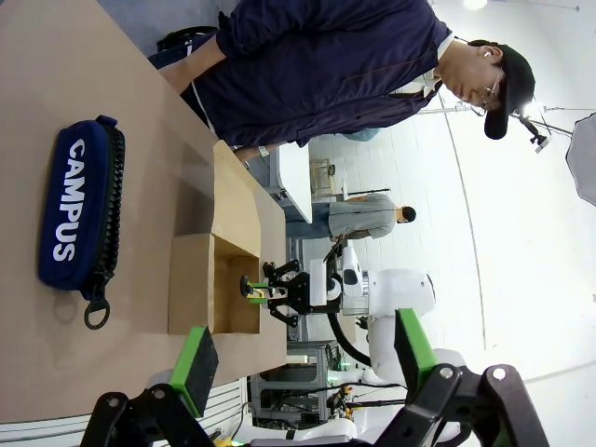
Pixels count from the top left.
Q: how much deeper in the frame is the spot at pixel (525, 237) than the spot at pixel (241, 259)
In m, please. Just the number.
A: 2.79
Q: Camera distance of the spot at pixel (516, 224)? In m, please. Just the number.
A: 3.70
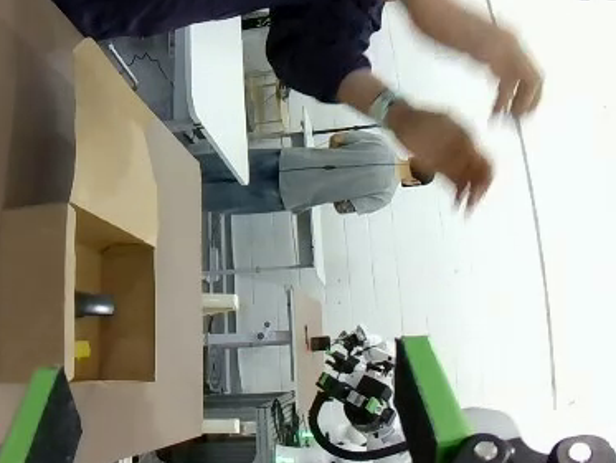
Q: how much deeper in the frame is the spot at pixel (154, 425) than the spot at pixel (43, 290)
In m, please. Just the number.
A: 0.39
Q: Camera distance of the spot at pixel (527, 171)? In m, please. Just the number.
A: 4.21
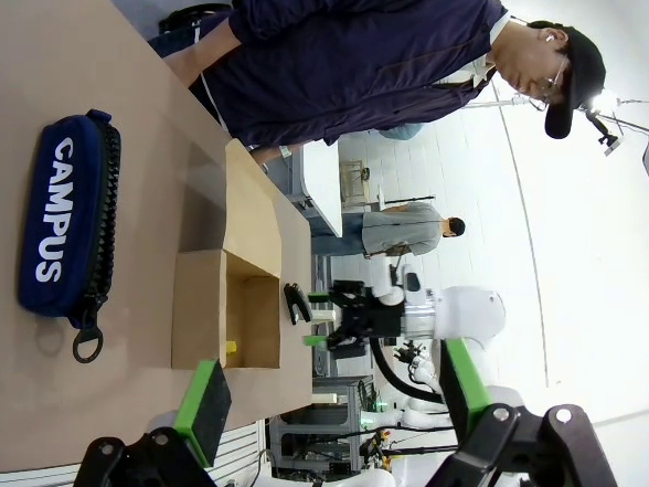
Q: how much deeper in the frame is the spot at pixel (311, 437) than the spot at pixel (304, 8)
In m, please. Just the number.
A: 2.03
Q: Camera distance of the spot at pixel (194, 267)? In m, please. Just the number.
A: 0.59
